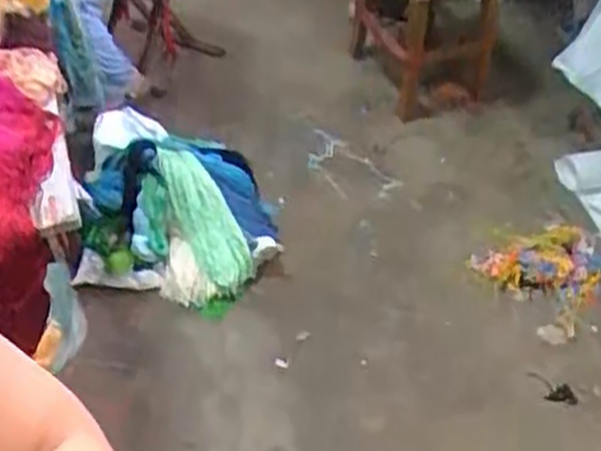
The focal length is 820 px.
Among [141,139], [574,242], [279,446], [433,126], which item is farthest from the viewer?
[433,126]

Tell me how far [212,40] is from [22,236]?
1.422 metres

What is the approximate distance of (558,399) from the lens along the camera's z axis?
1594mm

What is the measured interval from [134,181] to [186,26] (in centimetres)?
82.9

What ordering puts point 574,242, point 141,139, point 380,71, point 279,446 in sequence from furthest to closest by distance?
1. point 380,71
2. point 141,139
3. point 574,242
4. point 279,446

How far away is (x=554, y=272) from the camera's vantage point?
5.552ft

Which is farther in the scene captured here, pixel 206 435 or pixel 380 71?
pixel 380 71

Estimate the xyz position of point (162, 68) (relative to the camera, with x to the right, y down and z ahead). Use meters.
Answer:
(-0.430, -0.489, 2.545)

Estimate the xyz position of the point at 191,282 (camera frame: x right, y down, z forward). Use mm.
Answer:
(-237, 123, 1784)

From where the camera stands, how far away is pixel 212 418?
5.280 ft

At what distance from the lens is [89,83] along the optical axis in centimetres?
212.5

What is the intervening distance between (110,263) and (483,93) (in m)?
1.332

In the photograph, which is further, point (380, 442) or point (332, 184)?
point (332, 184)

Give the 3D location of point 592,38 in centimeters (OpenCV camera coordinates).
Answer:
(64.1, -41.0, 181.5)

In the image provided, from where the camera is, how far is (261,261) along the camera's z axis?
1.793 meters

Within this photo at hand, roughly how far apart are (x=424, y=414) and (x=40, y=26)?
1070 millimetres

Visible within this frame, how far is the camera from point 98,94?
2.197 m

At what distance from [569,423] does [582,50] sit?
0.796 meters

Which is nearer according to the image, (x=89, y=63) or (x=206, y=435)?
(x=206, y=435)

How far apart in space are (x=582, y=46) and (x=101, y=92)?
1212 millimetres

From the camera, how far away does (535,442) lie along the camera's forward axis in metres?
1.672

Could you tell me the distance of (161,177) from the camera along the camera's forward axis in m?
1.824

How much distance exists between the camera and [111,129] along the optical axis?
2.019 metres
